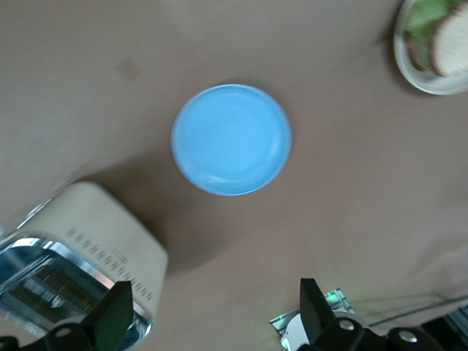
**Question:** How far forward, along the gripper's axis, is the blue plate at (231, 140) from the tips of the jaws? Tell me briefly.
**Answer:** Close to 344mm.

**Question:** Need the left-right offset of the blue plate at (231, 140) wrt the fingertips. Tell me briefly.
**Answer:** It's 1mm to the right.

**Question:** Gripper-frame vertical error to the blue plate at (231, 140)? Tell me briefly.
**Answer:** Should be 99mm up.

